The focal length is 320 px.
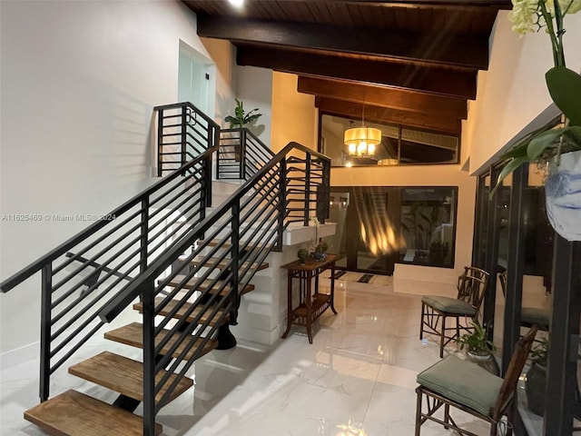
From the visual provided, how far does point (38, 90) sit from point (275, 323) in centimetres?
323

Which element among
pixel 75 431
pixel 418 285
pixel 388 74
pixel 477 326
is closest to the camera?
pixel 75 431

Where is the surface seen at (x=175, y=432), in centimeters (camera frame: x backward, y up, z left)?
(-204, -136, 73)

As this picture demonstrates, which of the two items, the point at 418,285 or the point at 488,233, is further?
the point at 418,285

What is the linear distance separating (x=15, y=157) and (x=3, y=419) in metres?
2.06

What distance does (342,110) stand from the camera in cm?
771

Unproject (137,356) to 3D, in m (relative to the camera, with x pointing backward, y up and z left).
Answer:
(-3.03, -1.31, 1.44)

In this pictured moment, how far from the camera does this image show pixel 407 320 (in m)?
4.39

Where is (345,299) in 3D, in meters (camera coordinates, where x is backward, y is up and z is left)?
(-5.33, -1.35, -0.91)

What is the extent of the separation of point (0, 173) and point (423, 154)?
6.83 m

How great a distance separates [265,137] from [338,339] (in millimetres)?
4270

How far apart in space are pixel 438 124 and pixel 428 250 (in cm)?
256

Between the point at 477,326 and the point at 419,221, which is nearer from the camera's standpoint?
the point at 477,326

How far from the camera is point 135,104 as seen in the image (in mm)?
4105

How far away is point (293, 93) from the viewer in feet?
23.5

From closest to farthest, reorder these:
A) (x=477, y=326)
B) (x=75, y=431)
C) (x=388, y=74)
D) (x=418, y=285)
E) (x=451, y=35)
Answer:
(x=75, y=431) < (x=477, y=326) < (x=451, y=35) < (x=388, y=74) < (x=418, y=285)

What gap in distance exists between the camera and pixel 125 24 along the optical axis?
3.93m

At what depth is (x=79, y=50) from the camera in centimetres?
335

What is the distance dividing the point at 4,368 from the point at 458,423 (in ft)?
12.0

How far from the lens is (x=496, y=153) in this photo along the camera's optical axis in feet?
9.51

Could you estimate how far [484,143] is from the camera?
11.4 ft

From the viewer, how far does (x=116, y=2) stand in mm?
3797

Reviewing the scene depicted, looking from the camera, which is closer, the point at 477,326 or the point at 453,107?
the point at 477,326
